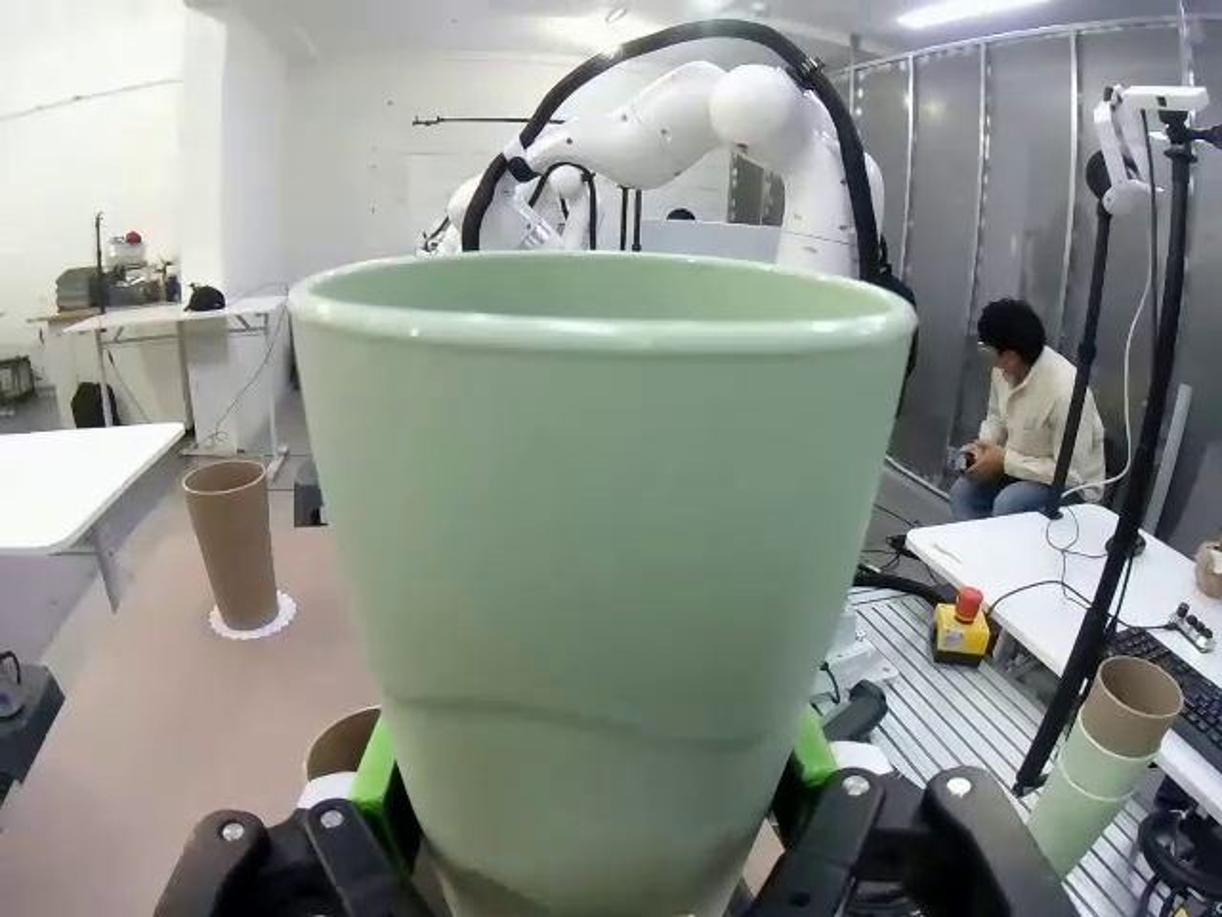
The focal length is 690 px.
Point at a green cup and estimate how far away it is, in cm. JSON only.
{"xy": [594, 553], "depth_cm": 6.1}
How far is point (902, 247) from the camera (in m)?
3.37
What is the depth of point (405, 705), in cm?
7.9
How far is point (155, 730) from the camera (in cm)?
46.8
